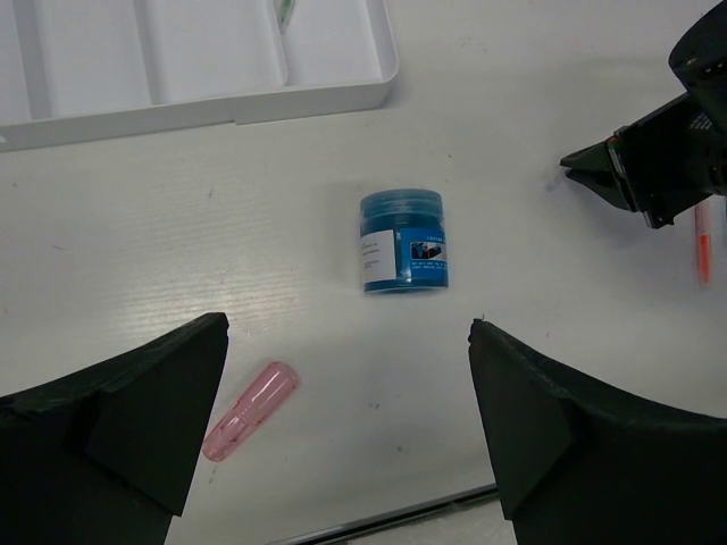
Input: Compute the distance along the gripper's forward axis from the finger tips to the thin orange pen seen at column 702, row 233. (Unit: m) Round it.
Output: 0.23
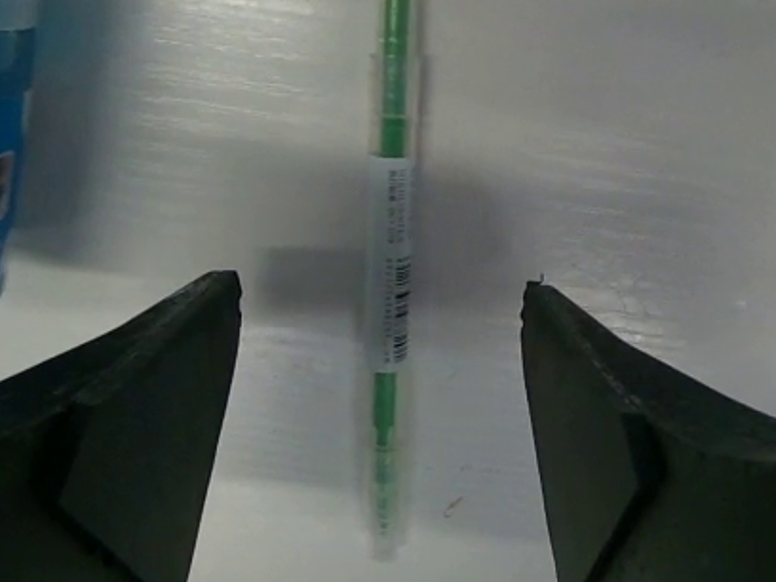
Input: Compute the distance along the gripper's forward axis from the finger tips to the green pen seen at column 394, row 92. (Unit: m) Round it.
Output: 0.04
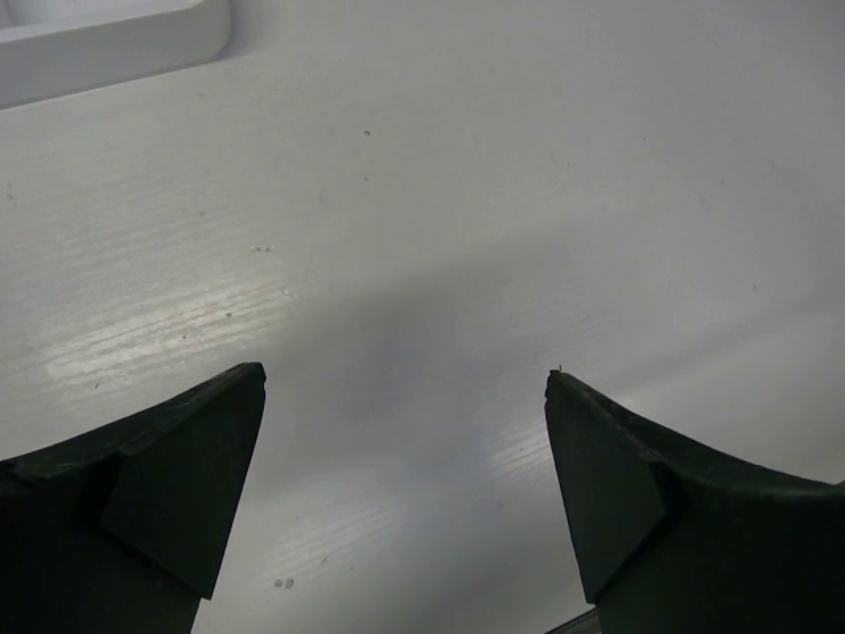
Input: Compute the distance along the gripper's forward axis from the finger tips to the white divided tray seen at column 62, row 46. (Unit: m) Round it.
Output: 0.12
